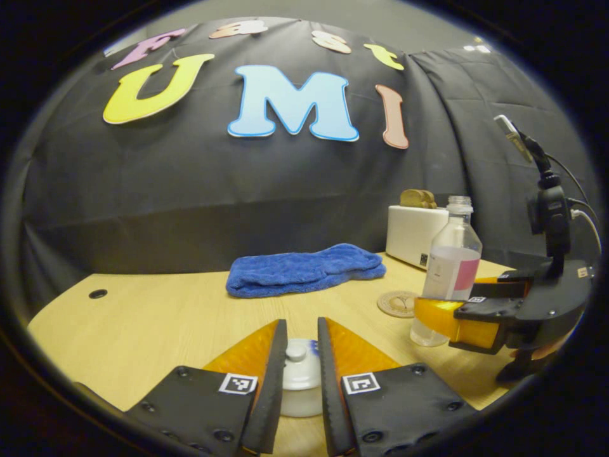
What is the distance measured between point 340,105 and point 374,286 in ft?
1.934

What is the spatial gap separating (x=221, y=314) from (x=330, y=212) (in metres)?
0.405

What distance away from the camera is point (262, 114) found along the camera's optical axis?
463 millimetres

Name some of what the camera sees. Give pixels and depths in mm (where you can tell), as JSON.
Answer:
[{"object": "round coaster", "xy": [398, 303], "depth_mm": 302}, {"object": "tabletop", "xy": [148, 317], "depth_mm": 241}, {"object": "blue towel", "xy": [304, 269], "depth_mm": 444}, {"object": "teapot lid", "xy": [295, 352]}]

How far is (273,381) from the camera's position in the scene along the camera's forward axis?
0.063m

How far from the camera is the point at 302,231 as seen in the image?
1.796 ft

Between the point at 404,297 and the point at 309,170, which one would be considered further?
the point at 309,170

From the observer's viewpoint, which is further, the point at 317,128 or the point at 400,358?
the point at 317,128

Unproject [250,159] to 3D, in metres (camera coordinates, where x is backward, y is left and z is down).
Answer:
(-0.477, 0.135, -0.200)

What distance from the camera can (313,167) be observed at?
0.528 meters

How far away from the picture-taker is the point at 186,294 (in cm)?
35.6

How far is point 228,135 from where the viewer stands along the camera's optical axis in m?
0.448

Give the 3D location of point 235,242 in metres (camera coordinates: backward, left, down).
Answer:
(-0.501, 0.180, 0.039)

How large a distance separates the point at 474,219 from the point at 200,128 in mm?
990

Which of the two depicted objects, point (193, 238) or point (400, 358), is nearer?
point (400, 358)

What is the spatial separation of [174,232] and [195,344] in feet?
1.163

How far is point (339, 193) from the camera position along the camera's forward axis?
56.2 centimetres

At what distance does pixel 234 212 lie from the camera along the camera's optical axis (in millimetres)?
488
